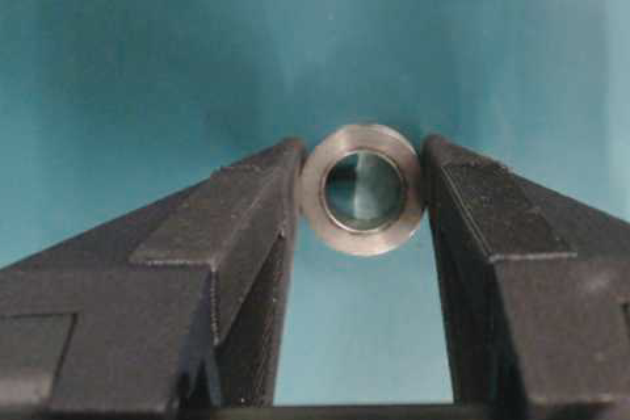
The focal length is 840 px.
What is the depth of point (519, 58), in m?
0.163
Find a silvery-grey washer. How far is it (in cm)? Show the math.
Pixel: (379, 141)
Opposite edges: (358, 124), (365, 255)
Size in the image = √((365 − 358)² + (255 − 124)²) = 131 px
Physical size ≈ 2.4 cm
Depth = focal length × physical size / size in the image = 840 × 2.4 / 131 = 15.4 cm
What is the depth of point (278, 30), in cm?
16.1
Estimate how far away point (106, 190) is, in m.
0.162
